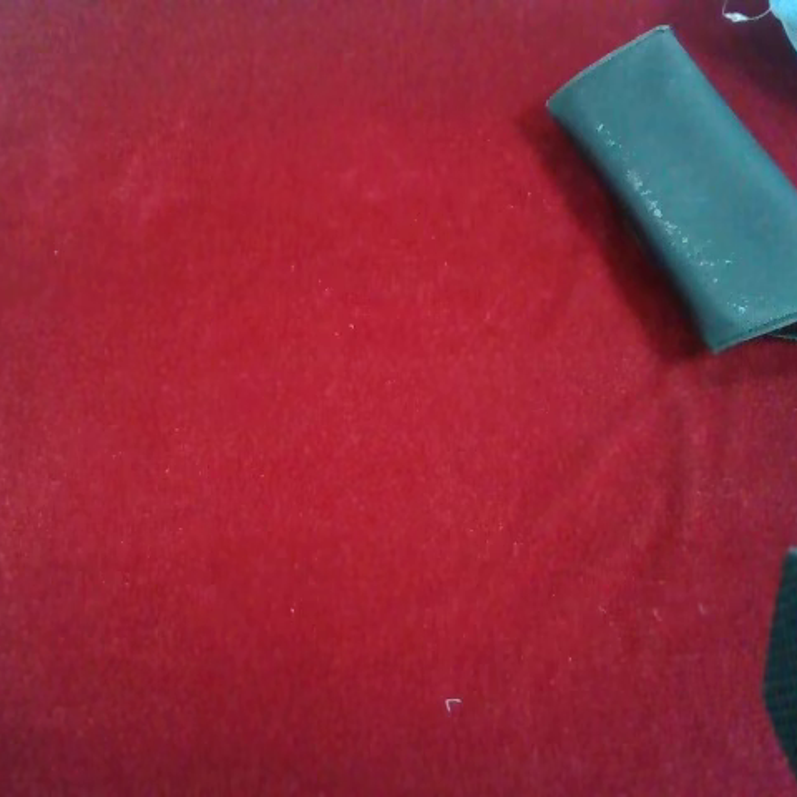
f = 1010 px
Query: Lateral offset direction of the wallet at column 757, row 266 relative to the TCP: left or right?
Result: right
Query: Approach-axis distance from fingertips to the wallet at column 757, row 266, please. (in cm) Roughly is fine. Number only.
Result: 30
